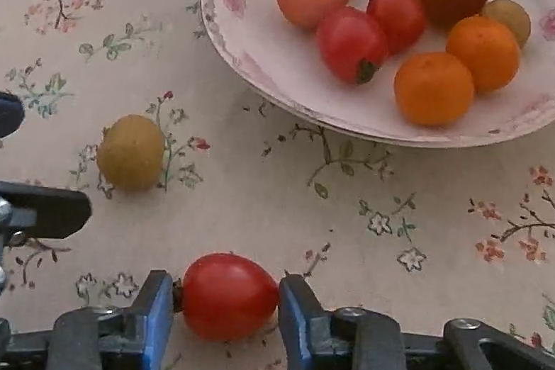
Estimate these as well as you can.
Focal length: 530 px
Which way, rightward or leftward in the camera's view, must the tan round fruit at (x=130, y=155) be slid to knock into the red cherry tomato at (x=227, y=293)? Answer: Rightward.
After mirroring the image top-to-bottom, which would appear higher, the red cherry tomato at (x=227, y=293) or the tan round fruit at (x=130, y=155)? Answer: The red cherry tomato.
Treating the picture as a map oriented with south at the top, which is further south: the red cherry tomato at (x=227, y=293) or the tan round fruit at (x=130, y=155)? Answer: The tan round fruit.
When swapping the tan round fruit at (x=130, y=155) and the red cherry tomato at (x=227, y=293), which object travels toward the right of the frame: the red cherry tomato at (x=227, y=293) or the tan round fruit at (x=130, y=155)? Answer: The tan round fruit.
